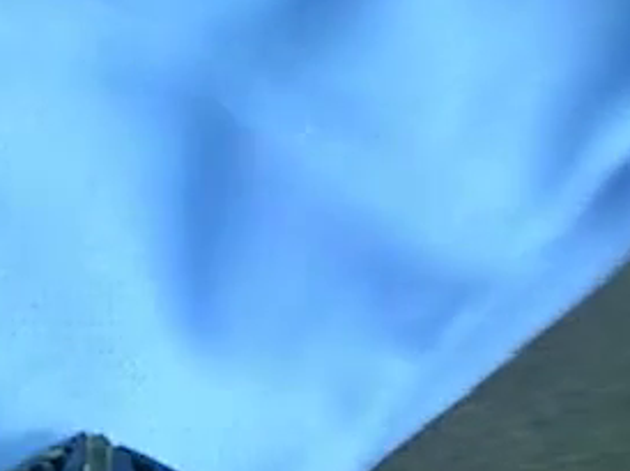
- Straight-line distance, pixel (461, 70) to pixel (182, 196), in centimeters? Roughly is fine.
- 4 cm.
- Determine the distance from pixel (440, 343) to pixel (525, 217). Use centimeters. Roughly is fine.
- 2 cm.
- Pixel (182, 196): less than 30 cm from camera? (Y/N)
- Y.
